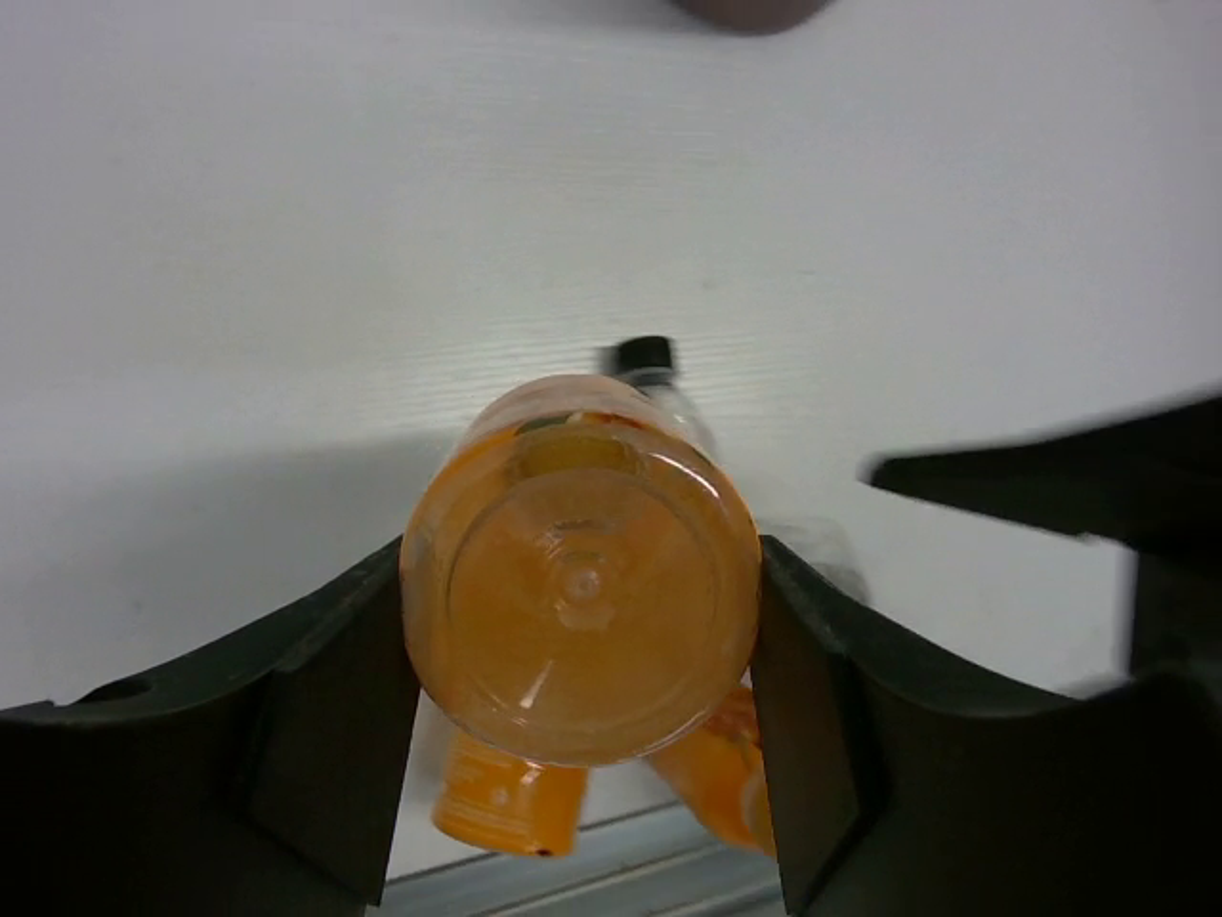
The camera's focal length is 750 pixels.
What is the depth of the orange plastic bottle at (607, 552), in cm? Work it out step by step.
Physical size: about 6.2 cm
Endpoints: (447, 713), (705, 455)
Size in pixels = sqrt((705 - 447)^2 + (713 - 455)^2) = 365 px
Depth = focal length * physical size / size in pixels = 750 * 6.2 / 365 = 12.7 cm
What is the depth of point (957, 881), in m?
0.061
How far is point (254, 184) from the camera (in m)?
0.323
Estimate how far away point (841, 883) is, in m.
0.084
